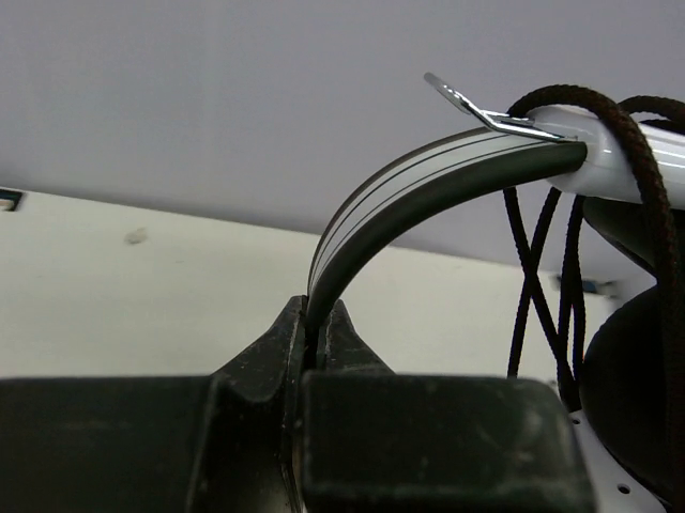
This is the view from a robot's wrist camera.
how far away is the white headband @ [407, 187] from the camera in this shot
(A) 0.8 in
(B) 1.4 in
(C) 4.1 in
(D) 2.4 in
(C)
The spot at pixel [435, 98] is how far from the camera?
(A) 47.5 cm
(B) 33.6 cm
(A)
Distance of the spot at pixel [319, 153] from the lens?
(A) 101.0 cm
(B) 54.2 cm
(B)
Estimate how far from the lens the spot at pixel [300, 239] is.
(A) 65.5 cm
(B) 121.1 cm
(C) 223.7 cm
(A)
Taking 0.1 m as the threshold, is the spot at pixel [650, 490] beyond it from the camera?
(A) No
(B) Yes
(B)
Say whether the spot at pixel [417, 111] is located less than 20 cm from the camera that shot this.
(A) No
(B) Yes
(A)
